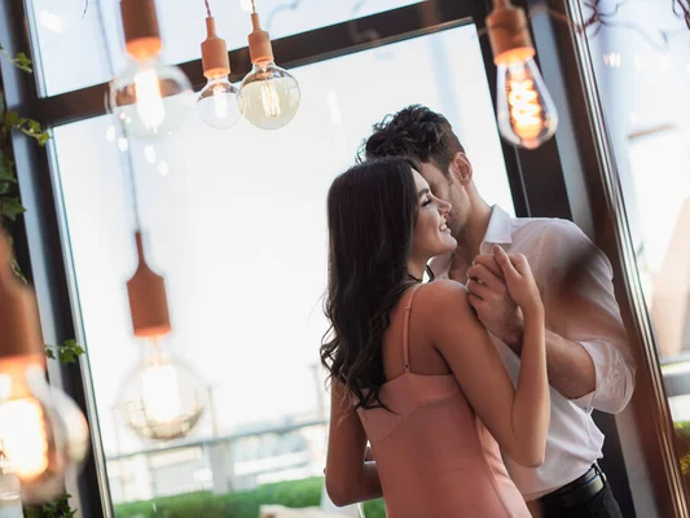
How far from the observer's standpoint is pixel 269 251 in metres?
2.18

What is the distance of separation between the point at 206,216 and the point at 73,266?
16.0 inches

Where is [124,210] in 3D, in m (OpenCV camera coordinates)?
(-0.60, -0.13, 2.27)

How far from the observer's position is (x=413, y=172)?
1.19m

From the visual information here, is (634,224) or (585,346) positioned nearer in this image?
(634,224)

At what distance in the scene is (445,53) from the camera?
171 cm

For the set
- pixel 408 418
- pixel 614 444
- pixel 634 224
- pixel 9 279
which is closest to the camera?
pixel 634 224

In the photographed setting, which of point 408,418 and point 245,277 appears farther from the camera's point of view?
point 245,277

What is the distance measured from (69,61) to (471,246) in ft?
4.38

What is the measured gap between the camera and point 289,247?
7.16 feet

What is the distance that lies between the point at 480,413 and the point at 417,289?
188 millimetres

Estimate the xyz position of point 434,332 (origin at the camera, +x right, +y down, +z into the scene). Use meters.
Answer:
(0.12, 0.09, 1.09)

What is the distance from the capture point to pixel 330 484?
1295 millimetres

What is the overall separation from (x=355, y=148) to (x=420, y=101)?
20 cm

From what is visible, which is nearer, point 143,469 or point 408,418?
point 408,418

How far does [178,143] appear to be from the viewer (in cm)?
223

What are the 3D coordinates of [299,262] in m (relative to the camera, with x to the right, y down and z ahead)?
(-0.12, 0.01, 2.17)

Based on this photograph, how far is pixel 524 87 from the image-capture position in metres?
0.45

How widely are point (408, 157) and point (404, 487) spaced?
62 cm

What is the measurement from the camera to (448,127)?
157 cm

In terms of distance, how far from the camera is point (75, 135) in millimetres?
2283

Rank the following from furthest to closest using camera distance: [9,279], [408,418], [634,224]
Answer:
[408,418] > [9,279] > [634,224]

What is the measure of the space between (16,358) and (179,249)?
157 cm
